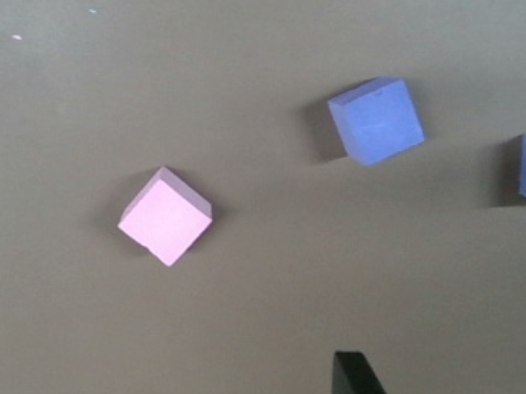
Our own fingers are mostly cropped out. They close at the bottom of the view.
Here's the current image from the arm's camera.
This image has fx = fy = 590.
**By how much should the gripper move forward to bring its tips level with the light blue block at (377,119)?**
About 0.370 meters

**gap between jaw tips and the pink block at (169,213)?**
About 0.374 meters

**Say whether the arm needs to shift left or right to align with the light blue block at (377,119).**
Right

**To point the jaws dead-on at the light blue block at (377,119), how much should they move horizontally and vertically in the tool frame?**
0.171 meters to the right and 0.064 meters up

